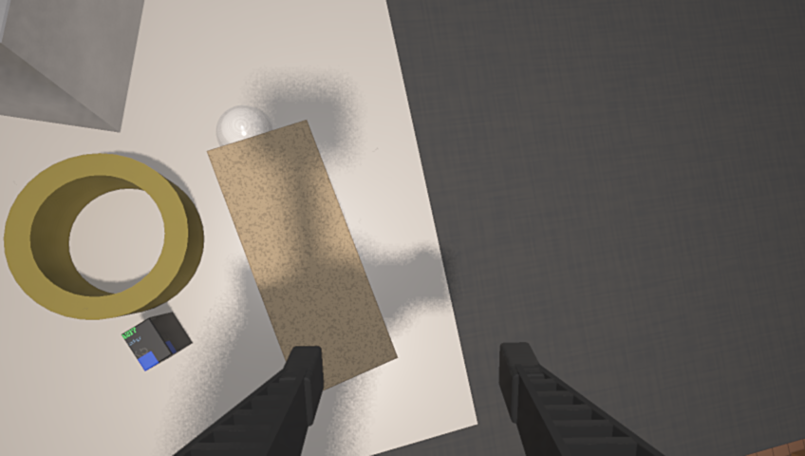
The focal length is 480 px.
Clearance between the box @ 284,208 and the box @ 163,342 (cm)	6.4
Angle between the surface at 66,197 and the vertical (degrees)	0
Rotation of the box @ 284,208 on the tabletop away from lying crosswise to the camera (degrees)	68
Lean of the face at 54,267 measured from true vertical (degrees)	0
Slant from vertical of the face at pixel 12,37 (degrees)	0
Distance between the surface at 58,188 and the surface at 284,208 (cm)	14.5
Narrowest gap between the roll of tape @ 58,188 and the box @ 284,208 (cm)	2.9
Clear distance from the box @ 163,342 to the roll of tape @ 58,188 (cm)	0.8
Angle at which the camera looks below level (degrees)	78
